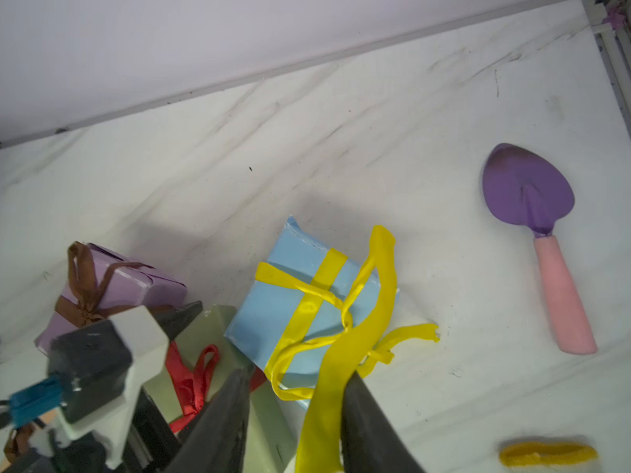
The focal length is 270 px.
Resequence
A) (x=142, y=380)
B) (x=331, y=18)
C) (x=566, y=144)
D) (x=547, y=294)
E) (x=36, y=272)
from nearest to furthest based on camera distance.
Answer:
(x=142, y=380) < (x=547, y=294) < (x=566, y=144) < (x=331, y=18) < (x=36, y=272)

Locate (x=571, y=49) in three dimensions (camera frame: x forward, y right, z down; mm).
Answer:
(345, 304, -209)

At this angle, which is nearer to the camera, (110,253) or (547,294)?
(547,294)

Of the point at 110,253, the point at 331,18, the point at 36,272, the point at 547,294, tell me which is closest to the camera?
the point at 547,294

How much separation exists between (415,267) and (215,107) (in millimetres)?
391

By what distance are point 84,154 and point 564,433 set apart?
30.93 inches

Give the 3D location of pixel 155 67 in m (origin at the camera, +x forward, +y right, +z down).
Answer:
(0.428, -0.278, -0.273)

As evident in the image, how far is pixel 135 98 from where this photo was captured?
0.487 metres

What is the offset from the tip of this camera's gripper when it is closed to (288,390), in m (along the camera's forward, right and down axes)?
(0.152, -0.017, 0.084)

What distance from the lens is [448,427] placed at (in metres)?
0.289

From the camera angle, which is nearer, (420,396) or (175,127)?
(420,396)

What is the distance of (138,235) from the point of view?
16.24 inches

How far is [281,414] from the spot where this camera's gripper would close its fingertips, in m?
0.255

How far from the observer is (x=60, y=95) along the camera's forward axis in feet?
1.514

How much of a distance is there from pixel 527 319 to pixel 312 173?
28.5 centimetres

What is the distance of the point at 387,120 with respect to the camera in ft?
1.219

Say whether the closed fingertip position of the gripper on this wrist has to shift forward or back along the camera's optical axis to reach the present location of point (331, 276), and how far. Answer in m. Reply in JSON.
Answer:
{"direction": "forward", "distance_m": 0.165}

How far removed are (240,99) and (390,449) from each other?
47.1cm

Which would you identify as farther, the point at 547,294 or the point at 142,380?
the point at 547,294

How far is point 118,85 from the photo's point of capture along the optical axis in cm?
45.5

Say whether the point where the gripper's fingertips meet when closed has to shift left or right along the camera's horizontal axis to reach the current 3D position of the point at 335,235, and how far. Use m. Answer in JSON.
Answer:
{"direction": "right", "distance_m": 0.033}

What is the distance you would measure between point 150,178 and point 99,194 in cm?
11.5

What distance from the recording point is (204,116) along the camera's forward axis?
1.434 feet

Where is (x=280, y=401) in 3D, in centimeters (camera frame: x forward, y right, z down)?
(32.1, -4.3, 18.5)

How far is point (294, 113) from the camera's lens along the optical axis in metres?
0.403

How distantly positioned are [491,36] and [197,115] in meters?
0.444

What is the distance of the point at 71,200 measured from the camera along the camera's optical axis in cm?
46.1
